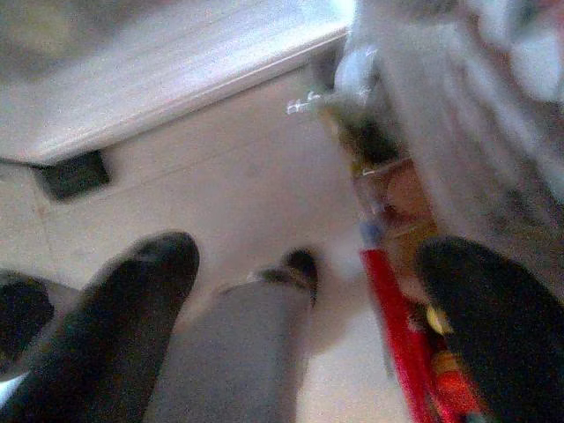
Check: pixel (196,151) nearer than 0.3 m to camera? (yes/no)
no
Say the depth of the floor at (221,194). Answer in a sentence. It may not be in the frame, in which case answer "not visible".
The floor at (221,194) sits about 0.653 m away.
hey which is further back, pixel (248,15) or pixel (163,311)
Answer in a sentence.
That's pixel (248,15).
